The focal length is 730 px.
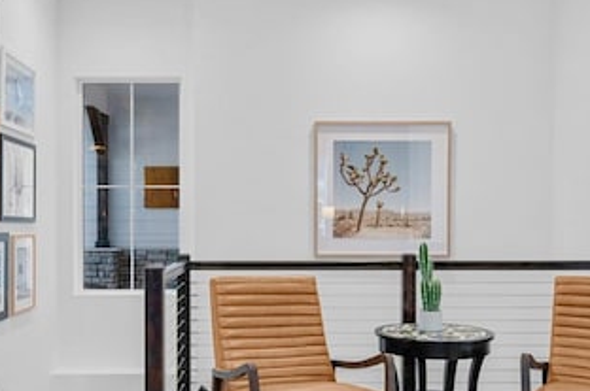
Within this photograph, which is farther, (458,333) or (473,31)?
(473,31)

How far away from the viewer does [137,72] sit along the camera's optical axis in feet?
18.6

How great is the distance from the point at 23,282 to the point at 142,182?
142 centimetres

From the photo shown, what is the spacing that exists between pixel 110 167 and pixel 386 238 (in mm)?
2248

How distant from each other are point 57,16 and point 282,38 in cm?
177

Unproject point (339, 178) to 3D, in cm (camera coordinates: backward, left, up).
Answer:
(-539, -32, 12)

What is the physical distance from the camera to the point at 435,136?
543 cm

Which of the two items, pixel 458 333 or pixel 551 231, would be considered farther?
pixel 551 231

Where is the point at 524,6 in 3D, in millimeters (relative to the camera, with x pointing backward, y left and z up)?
(-5502, -1679, 1383)

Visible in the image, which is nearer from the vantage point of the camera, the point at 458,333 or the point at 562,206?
the point at 458,333

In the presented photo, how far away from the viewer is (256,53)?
17.7 feet

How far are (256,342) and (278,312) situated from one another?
0.67ft

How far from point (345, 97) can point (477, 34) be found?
108 cm

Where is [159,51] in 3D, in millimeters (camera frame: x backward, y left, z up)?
(-5670, 1055, 1113)

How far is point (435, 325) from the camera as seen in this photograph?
3.76 meters

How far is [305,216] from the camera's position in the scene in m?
5.37

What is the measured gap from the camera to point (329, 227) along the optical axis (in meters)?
5.37

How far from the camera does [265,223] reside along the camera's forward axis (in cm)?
535

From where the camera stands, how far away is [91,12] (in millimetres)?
5658

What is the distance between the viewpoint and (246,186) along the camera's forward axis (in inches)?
211

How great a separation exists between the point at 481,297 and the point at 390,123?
1.42m
